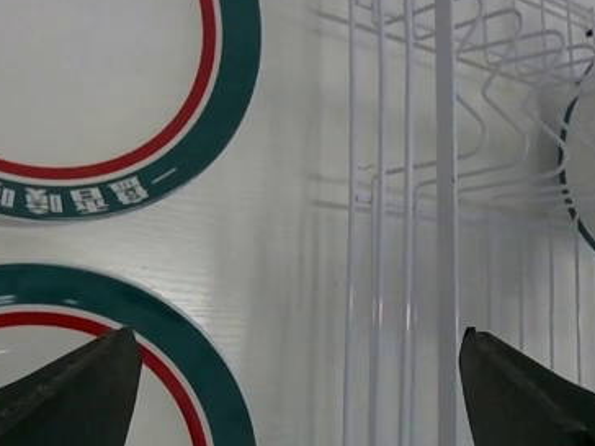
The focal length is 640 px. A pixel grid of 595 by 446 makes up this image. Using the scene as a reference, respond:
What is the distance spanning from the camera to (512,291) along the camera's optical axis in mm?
425

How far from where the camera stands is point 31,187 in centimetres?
26.6

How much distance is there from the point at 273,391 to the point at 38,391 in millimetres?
230

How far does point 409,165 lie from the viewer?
385 mm

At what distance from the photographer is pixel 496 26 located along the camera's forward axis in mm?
450

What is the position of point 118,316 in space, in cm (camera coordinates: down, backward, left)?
(4.1, -27.8, 7.7)

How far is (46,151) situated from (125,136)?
0.034m

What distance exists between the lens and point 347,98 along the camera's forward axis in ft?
1.225

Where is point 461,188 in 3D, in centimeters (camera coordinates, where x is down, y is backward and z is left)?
(-2.2, -41.3, -10.6)

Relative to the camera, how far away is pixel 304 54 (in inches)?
14.22

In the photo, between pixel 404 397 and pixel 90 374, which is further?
pixel 404 397

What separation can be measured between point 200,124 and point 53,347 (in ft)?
0.392

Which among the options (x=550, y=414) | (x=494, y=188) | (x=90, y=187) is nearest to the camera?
(x=550, y=414)

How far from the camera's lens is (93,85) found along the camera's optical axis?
293 mm

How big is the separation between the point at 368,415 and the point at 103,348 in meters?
0.250

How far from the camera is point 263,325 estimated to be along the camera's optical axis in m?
0.327

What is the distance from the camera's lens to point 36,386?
107mm

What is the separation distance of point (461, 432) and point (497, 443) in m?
0.291

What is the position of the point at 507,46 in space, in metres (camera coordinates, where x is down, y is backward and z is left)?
(-0.122, -0.446, -0.146)

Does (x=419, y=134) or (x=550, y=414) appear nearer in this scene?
(x=550, y=414)

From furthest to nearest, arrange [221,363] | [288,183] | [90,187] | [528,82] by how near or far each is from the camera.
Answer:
[528,82] → [288,183] → [221,363] → [90,187]

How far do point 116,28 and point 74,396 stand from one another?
230 millimetres

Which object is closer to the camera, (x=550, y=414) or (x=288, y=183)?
(x=550, y=414)
